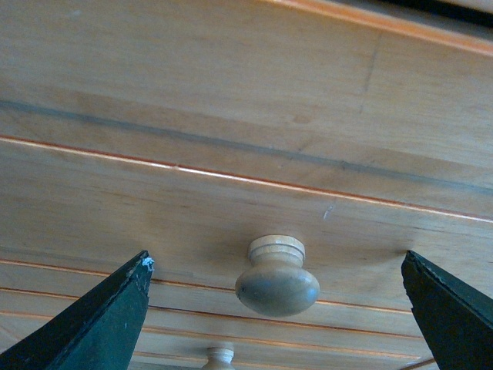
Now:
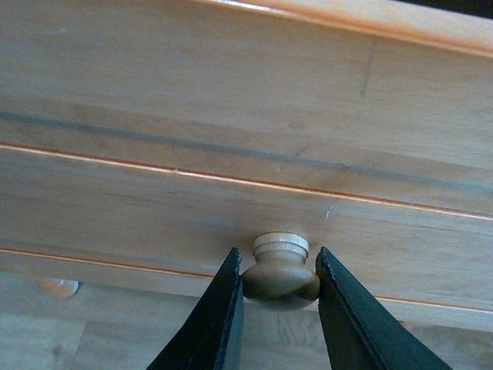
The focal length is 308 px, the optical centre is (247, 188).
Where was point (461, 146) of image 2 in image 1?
moved
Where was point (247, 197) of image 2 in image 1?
moved
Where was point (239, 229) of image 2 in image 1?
moved
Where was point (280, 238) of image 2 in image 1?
moved
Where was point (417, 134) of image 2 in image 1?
moved
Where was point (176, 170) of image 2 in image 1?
moved
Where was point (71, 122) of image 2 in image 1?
moved
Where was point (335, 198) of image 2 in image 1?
moved
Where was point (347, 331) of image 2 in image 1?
on the gripper
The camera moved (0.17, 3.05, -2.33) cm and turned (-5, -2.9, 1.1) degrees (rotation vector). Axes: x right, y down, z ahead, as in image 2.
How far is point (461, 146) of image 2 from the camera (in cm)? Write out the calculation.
In image 1: it moved, so can't triangulate
Depth ≈ 6.2 cm
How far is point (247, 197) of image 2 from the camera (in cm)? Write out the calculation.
In image 1: it moved, so can't triangulate
Depth ≈ 8.0 cm
